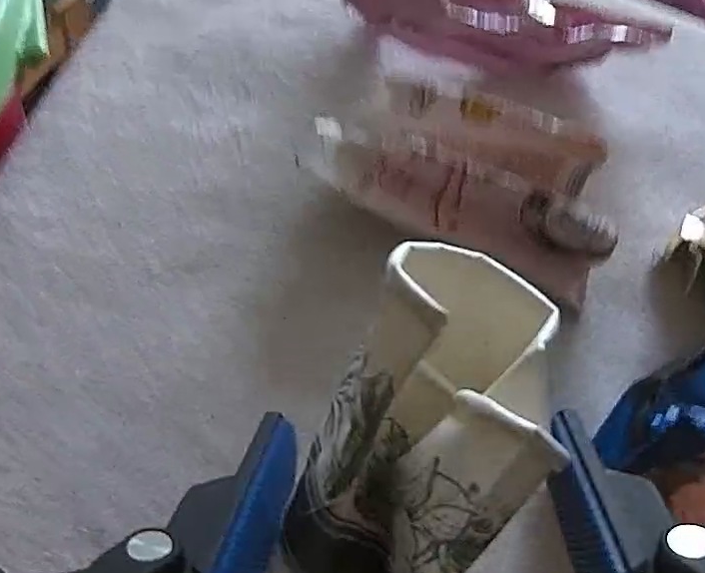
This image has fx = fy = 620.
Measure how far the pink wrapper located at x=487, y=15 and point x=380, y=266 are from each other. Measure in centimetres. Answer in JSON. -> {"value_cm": 12.2}
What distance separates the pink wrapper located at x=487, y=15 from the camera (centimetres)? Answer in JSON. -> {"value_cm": 23.8}
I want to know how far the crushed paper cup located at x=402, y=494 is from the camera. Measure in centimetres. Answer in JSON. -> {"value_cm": 9.3}
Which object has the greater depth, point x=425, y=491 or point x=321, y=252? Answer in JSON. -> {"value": "point x=321, y=252"}
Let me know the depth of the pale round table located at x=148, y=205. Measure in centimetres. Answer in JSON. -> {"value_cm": 20.4}
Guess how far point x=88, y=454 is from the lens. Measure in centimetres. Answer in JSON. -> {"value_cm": 15.9}
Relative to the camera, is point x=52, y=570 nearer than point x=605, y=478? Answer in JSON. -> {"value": false}
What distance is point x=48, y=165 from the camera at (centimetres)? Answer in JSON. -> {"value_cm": 20.7}
